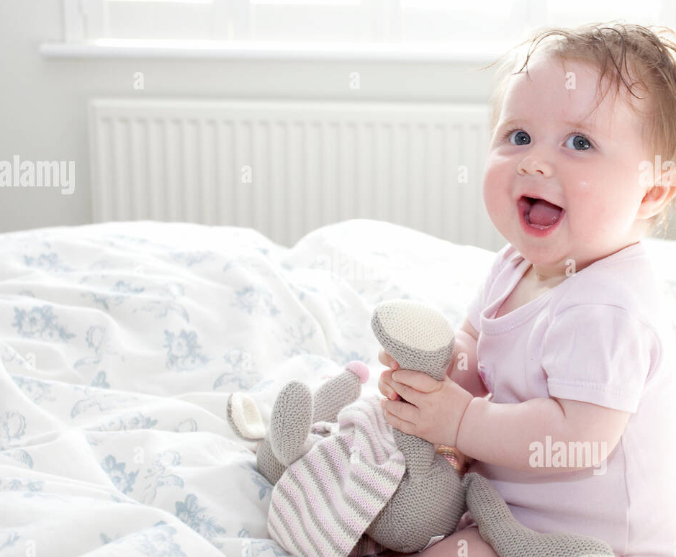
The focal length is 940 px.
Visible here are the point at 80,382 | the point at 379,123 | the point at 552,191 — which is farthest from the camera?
the point at 379,123

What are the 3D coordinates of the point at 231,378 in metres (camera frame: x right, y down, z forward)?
(-0.13, 0.13, 1.18)

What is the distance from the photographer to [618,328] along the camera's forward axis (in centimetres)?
78

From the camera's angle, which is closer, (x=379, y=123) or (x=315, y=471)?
(x=315, y=471)

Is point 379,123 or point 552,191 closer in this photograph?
point 552,191

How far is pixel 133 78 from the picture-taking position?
243 centimetres

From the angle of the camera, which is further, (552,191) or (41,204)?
(41,204)

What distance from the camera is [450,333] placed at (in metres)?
0.82

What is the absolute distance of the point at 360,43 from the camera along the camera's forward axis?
243cm

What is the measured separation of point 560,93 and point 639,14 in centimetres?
173

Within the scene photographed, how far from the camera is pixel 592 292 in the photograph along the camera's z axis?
0.80 meters

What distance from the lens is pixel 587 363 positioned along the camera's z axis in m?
0.76

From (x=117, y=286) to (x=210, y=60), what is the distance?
1213 millimetres

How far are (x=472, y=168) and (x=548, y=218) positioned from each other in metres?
1.61

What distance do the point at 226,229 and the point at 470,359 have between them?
76 cm

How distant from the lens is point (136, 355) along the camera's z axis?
3.96 ft

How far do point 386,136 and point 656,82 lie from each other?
1596 mm

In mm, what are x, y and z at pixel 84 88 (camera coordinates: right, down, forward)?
(-656, -493, 2450)

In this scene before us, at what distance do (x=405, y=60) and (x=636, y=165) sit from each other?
1.63 meters

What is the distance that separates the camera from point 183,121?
2404mm

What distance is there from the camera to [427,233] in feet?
8.18

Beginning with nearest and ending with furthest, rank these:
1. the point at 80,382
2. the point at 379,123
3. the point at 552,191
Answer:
the point at 552,191, the point at 80,382, the point at 379,123

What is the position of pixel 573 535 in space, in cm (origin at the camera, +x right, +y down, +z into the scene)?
(19, 21, 75)
